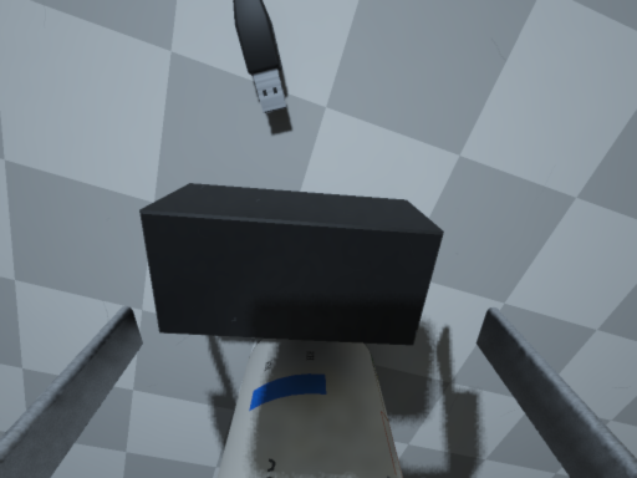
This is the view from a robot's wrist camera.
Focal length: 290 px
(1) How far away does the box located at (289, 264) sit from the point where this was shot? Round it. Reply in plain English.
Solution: Roughly 9 centimeters from the viewpoint.
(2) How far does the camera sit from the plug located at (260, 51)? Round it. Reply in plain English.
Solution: Around 9 centimeters.
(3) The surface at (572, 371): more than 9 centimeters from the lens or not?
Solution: Yes.
